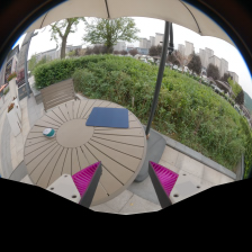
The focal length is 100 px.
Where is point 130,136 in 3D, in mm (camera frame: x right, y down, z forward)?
(19, 56, 502)

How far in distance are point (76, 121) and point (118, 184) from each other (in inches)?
16.97

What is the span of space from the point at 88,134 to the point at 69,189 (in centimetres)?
43.9

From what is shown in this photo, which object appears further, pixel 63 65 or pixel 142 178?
pixel 63 65

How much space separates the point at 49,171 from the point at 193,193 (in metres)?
0.473

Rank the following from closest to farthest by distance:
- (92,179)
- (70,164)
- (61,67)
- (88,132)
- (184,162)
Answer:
1. (92,179)
2. (70,164)
3. (88,132)
4. (184,162)
5. (61,67)

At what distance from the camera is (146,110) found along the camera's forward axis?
5.427 ft

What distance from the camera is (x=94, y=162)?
0.370 meters

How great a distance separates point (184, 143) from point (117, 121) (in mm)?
1353

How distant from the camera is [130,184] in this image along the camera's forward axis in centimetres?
32.1

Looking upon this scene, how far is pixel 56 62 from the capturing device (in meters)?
2.046

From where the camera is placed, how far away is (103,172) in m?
0.342

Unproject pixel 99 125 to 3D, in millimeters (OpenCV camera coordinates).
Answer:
(-149, -1, 540)

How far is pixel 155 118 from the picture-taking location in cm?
158.6

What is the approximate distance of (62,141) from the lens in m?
0.423

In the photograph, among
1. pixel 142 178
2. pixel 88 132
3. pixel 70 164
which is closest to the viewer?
pixel 70 164

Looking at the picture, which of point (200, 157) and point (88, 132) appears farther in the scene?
point (200, 157)

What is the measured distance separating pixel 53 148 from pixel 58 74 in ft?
10.905

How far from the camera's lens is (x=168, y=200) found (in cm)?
6.0

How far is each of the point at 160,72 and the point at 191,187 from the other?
89.6cm

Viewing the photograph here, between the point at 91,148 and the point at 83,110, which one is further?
the point at 83,110

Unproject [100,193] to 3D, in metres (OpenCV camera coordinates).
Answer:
(-0.089, 0.240, 0.274)

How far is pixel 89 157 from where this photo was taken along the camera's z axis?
0.387 m
